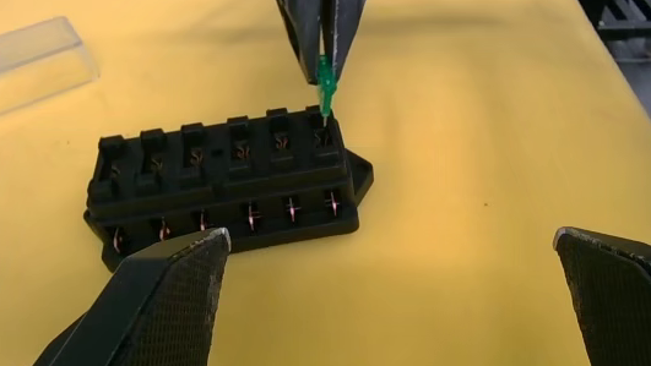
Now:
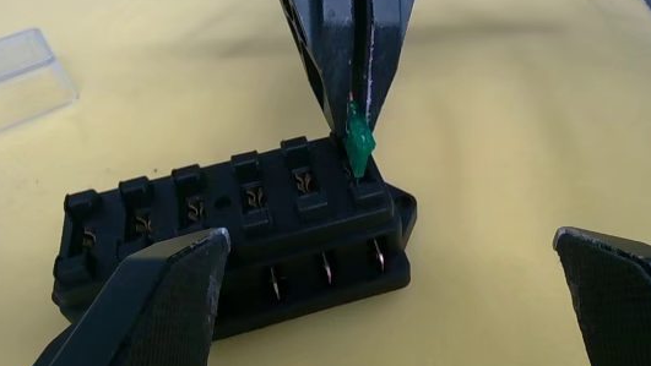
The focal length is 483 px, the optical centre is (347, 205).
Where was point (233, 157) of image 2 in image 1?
[228, 119]
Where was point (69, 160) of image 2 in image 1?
[93, 124]
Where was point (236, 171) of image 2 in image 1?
[229, 130]
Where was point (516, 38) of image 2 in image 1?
[468, 33]
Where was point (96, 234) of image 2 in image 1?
[120, 169]
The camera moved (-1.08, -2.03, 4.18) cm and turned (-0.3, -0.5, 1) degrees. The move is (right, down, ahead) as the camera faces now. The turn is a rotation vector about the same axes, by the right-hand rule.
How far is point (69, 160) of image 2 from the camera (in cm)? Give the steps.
In image 1: (93, 124)
Lens distortion: small
With the camera's turn undone = (93, 124) rotated by (0.3, 0.5, -1) degrees = (97, 126)
Parallax in y = 126 − 160 = -34 px
Pixels from centre = 126 − 205 = -79 px
Depth = (focal length × move down − pixels from centre × move ahead) ÷ parallax = (483 × (-2.03) − (-79) × 4.18) ÷ (-34) = (-980.49 − (-330.22)) ÷ (-34) = -650.27 ÷ (-34) = 19.1 cm
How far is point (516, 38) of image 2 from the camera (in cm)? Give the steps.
In image 1: (468, 33)
Lens distortion: small
With the camera's turn undone = (468, 33) rotated by (0.3, 0.5, -1) degrees = (470, 28)
Parallax in x = 470 − 516 = -46 px
Pixels from centre = 470 − 347 = 123 px
Depth = (focal length × move right − pixels from centre × move ahead) ÷ parallax = (483 × (-1.08) − 123 × 4.18) ÷ (-46) = (-521.64 − 514.14) ÷ (-46) = -1035.78 ÷ (-46) = 22.5 cm
